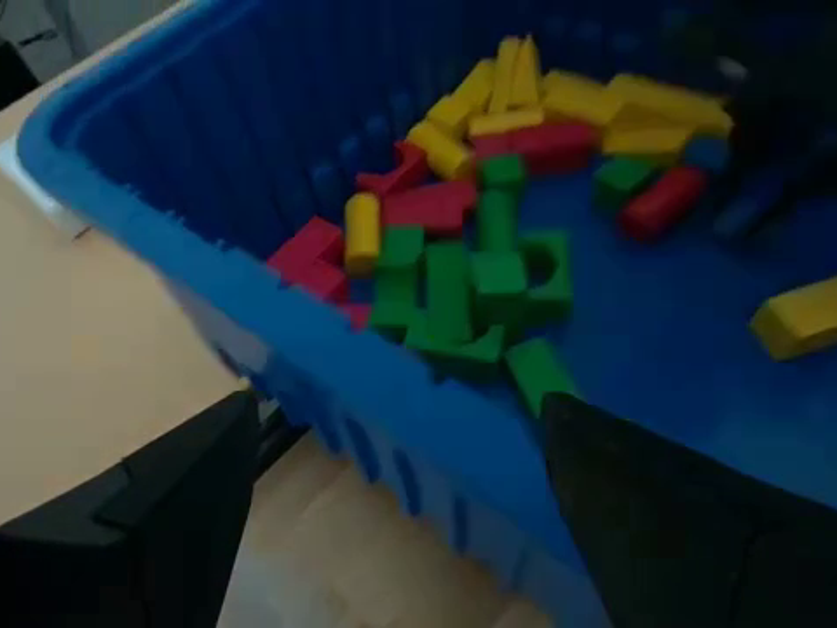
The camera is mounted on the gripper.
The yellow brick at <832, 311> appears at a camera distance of 332 mm.
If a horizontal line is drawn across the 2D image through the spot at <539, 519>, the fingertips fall above it.
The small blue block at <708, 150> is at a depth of 417 mm.
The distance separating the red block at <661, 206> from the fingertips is 374 mm.
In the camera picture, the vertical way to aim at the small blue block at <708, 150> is up.
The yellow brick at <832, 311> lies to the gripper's right.
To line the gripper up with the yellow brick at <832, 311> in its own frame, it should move 273 mm right and 54 mm down.
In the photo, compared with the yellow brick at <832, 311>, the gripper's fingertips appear lower.
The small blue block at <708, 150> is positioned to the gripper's right.
